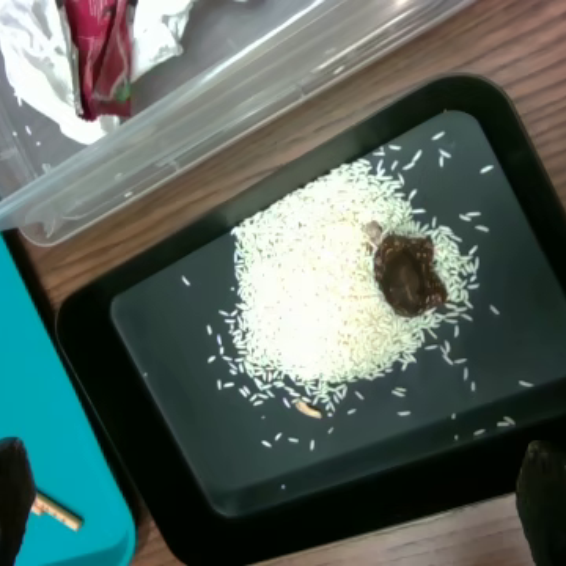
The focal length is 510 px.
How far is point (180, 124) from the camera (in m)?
0.26
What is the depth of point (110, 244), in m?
0.33
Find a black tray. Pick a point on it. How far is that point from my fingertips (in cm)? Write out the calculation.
Where the fingertips would meet: pixel (271, 468), depth ≈ 9.5 cm
Black tray: pixel (250, 502), depth ≈ 33.1 cm
Ahead = object depth - fingertip depth = 33.1 - 9.5 = 23.6 cm
Right of the fingertips ≈ -1.4 cm
Down from the fingertips ≈ 10.9 cm
Total distance = √(ahead² + right² + down²) = √(23.6² + (-1.4)² + 10.9²) = 26.0 cm
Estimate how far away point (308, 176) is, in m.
0.27
